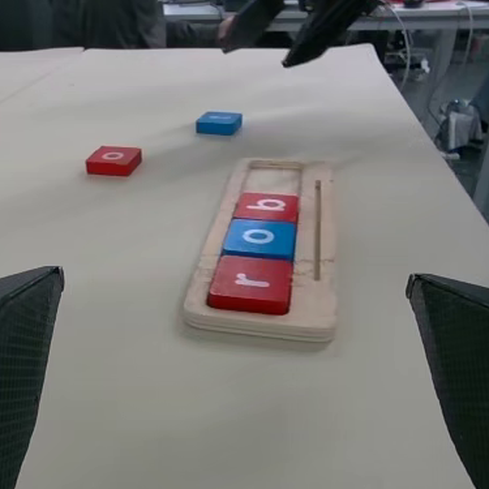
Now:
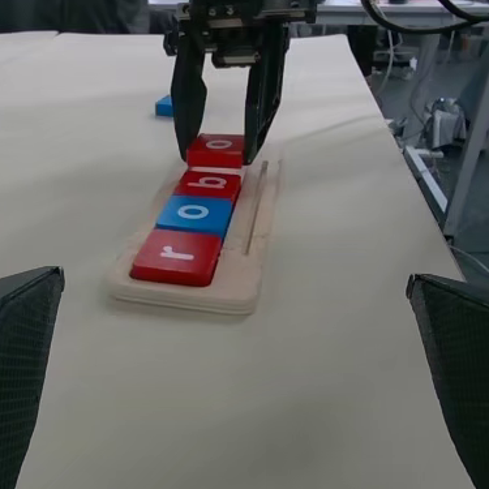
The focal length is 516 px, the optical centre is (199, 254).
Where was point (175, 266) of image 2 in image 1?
[252, 294]
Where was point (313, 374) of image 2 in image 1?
[406, 405]
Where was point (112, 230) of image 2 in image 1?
[175, 255]
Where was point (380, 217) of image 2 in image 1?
[440, 236]
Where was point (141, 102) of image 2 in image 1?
[179, 119]
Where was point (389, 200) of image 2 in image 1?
[446, 217]
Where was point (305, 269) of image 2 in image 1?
[376, 293]
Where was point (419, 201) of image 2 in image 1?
[477, 218]
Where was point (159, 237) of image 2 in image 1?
[230, 264]
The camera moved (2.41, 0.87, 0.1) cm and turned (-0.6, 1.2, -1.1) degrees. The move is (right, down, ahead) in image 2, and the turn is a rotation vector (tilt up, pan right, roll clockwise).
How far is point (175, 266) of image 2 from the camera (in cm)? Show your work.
Same point in image 1: (252, 294)
Lens distortion: small
Corrected for the turn = (252, 294) rotated by (0.6, -1.2, 1.1) degrees = (240, 289)
Disparity in x = 240 − 175 = 65 px
Pixels from centre = 240 − 199 = 41 px
Depth = (focal length × move right − pixels from centre × move ahead) ÷ disparity = (516 × 2.41 − 41 × 0.1) ÷ 65 = (1243.56 − 4.1) ÷ 65 = 1239.46 ÷ 65 = 19.1 cm
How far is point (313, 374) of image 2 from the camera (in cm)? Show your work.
Same point in image 1: (406, 405)
Lens distortion: small
Corrected for the turn = (406, 405) rotated by (0.6, -1.2, 1.1) degrees = (390, 402)
Disparity in x = 390 − 313 = 77 px
Pixels from centre = 390 − 199 = 191 px
Depth = (focal length × move right − pixels from centre × move ahead) ÷ disparity = (516 × 2.41 − 191 × 0.1) ÷ 77 = (1243.56 − 19.1) ÷ 77 = 1224.46 ÷ 77 = 15.9 cm
